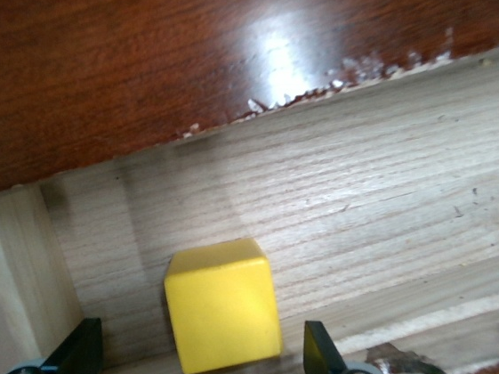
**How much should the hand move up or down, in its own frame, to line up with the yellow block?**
up by 2.0 cm

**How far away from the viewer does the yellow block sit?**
16.4 cm

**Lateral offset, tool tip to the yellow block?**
right by 0.7 cm

